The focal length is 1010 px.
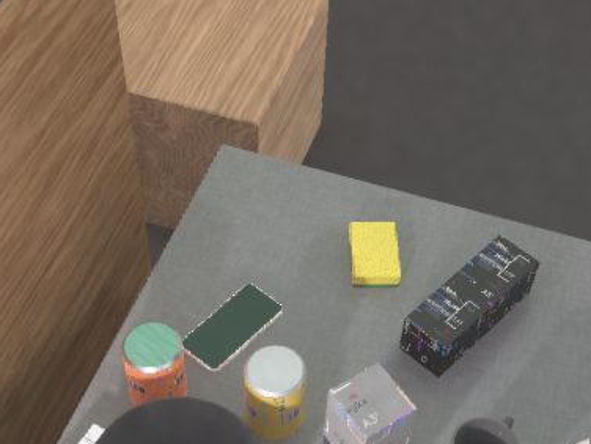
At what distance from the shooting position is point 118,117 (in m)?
1.590

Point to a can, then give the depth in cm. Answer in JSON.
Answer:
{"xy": [154, 362], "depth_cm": 119.0}

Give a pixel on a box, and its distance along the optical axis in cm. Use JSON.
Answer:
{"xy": [365, 440], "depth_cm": 103.4}

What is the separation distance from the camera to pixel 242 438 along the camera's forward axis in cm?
115.5

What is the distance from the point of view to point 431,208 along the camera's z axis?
151.5 centimetres

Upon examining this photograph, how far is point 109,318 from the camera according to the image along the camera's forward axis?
5.819ft

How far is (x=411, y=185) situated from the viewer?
8.580 feet
